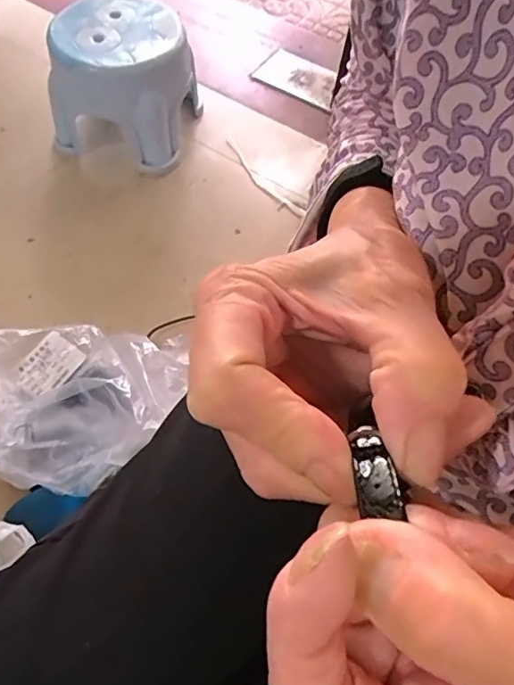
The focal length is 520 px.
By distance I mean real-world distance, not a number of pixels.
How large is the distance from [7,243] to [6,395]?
39.2cm

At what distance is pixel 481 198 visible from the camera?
7.65 inches

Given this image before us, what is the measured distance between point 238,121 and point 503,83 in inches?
37.36

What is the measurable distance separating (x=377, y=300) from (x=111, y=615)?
215mm

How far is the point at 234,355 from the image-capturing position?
0.14 meters

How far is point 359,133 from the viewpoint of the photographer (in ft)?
1.01

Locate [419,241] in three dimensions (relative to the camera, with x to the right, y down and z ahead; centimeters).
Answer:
(6.6, -4.1, 21.0)

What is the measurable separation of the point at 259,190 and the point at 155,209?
0.19 m

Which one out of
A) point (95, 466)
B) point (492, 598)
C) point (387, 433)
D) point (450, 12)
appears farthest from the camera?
point (95, 466)

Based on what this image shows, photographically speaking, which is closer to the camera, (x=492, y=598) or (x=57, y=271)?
(x=492, y=598)

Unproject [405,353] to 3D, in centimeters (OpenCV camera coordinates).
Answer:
(3.8, 0.3, 13.5)

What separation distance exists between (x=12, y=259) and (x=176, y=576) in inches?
28.52

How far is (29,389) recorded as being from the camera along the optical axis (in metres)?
0.57

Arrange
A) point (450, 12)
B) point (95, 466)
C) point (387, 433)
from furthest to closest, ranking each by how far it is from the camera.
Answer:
1. point (95, 466)
2. point (450, 12)
3. point (387, 433)

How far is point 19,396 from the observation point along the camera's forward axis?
0.56 metres

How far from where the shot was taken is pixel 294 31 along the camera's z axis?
1.27 m

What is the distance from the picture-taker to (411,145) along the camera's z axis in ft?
0.67

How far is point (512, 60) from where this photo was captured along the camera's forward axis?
0.576ft

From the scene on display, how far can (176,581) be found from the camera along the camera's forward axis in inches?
10.82

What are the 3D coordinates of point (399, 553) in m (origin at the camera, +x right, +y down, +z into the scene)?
(0.031, 0.045, 0.115)

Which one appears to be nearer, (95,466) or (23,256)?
(95,466)

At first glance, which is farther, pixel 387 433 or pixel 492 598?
pixel 387 433

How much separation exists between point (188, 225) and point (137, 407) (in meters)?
0.50
